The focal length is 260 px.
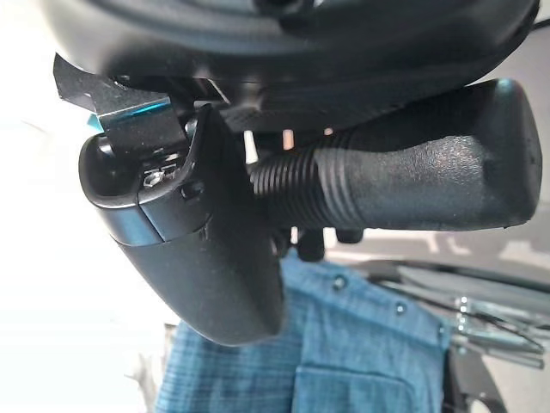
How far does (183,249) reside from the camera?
0.187 feet

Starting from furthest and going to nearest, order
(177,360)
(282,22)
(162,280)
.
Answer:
(177,360), (162,280), (282,22)

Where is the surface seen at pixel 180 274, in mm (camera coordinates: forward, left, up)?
(62, 22, -14)

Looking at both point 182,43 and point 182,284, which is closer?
point 182,43

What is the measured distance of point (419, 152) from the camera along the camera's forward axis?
5.4 cm

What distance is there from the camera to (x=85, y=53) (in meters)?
0.047

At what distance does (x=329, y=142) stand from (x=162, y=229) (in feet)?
0.149

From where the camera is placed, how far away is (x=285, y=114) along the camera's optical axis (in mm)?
68

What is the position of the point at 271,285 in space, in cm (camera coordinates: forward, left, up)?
(7.6, 0.0, -2.1)

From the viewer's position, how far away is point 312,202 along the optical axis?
0.068 m

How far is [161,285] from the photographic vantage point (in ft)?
0.209

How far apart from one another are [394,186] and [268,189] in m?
0.033

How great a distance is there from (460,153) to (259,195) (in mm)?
48

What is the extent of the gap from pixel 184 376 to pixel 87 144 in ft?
0.389

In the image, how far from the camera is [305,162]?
69mm

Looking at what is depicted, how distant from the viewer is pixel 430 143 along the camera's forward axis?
0.176 feet

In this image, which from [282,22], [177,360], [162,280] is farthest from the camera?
[177,360]

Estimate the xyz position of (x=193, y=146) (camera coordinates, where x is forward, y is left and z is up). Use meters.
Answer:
(0.053, 0.016, 0.014)

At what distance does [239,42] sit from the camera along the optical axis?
0.138ft

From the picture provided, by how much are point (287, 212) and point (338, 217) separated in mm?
14

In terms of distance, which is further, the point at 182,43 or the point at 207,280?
the point at 207,280

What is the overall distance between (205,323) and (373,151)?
0.063 meters
